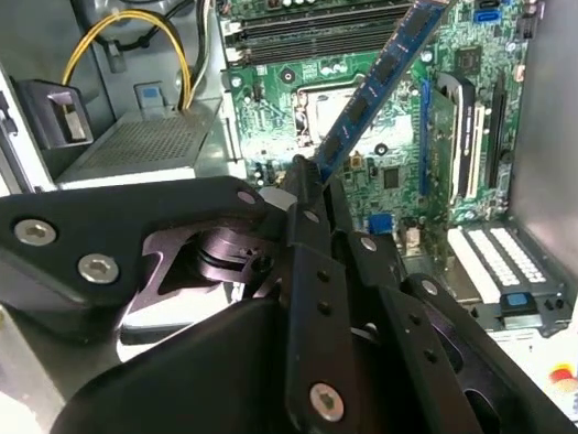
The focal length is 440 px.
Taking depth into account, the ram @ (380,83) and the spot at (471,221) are three hundred nineteen millimetres apart.
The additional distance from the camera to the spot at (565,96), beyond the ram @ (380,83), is one hundred fifty-nine millimetres.
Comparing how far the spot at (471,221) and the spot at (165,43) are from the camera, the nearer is the spot at (165,43).
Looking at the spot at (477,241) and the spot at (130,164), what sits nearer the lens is the spot at (130,164).
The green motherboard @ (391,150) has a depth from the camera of three hundred ninety-four millimetres.
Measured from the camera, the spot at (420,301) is one hundred thirteen millimetres away.
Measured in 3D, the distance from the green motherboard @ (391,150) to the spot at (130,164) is two hundred thirty-one millimetres.
